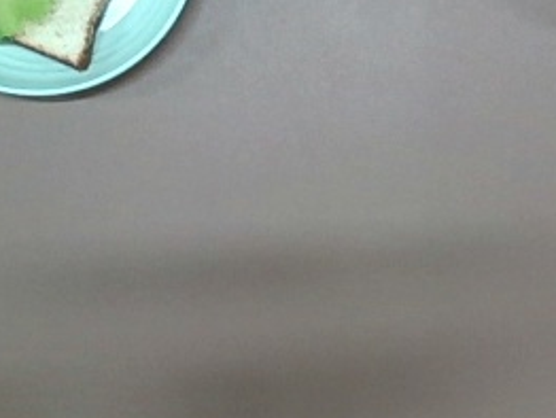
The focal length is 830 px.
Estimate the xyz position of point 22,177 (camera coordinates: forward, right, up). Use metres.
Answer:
(0.539, -0.160, 0.020)

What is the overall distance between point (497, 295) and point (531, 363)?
5.4 centimetres

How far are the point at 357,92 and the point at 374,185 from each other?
0.200 ft

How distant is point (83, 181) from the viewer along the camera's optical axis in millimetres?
539

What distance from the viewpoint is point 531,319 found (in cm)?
54.1

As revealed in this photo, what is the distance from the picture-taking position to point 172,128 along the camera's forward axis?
1.748ft

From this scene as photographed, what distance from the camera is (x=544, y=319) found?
0.541 metres

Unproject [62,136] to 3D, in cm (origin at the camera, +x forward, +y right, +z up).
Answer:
(53.6, -13.4, 4.5)

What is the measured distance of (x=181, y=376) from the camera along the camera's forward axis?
1.813 feet

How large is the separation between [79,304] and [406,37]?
273mm

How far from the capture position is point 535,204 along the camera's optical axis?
532mm

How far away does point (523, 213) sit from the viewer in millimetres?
533

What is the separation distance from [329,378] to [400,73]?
0.207 m

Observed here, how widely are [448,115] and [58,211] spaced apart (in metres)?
0.258

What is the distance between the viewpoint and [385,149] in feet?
1.740

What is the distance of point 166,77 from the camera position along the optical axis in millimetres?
529

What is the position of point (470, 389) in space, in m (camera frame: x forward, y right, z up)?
(0.548, 0.131, -0.123)

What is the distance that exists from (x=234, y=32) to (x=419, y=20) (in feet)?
0.382
